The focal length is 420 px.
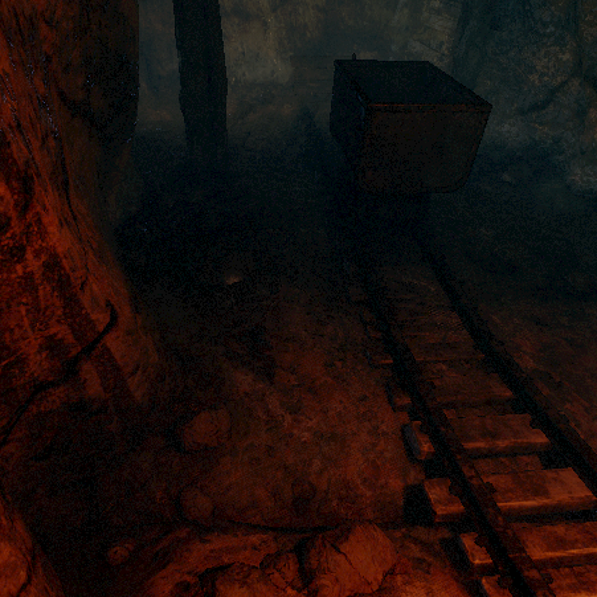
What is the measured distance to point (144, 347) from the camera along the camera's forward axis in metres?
2.44

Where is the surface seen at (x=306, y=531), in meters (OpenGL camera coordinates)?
(0.04, -1.26, -2.34)

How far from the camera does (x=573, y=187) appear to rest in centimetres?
572

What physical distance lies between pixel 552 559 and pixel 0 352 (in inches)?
104

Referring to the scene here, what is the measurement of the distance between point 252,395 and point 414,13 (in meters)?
9.68

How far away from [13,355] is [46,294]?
0.29 metres

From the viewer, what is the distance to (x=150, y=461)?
8.13ft

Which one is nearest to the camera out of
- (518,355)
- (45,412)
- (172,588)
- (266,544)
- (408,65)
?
(172,588)

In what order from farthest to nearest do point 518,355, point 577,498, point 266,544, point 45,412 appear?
point 518,355 → point 577,498 → point 266,544 → point 45,412

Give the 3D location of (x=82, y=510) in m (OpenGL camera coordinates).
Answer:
(-1.19, -1.16, -2.32)

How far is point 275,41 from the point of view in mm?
9021

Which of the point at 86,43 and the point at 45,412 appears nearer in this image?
the point at 45,412

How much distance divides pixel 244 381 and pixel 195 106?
12.0 ft

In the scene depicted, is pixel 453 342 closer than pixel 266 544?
No

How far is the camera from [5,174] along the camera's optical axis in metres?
1.52

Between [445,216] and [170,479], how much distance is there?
394 cm

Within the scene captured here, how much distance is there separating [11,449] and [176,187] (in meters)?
4.11

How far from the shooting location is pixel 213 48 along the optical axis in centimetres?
479

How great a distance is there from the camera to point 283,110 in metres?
7.58

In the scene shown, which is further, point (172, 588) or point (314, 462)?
point (314, 462)

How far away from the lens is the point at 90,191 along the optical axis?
10.2 feet

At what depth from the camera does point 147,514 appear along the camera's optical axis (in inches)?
91.5

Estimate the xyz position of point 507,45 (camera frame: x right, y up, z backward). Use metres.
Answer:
(3.24, 3.94, -6.58)
